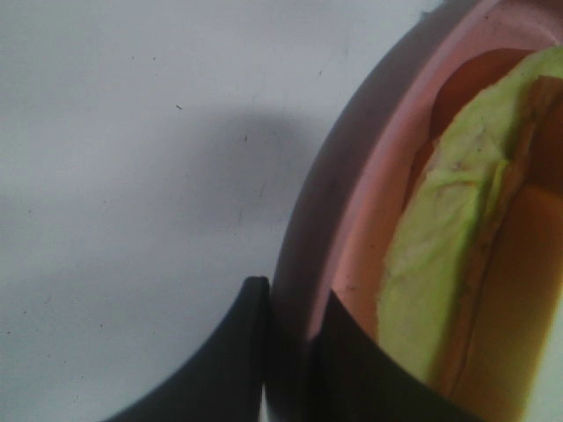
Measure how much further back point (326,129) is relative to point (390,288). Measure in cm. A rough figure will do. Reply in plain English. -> Approximately 22 centimeters.
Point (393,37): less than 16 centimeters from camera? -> no
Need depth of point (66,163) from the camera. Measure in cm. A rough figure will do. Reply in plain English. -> Maybe 22 centimeters.
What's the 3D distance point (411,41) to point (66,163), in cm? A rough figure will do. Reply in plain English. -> Estimated: 19 centimeters.
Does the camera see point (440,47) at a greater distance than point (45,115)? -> no
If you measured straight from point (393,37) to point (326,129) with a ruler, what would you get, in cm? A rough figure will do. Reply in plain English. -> Estimated: 10 centimeters.
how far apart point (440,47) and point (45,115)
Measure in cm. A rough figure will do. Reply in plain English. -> Close to 19 centimeters.
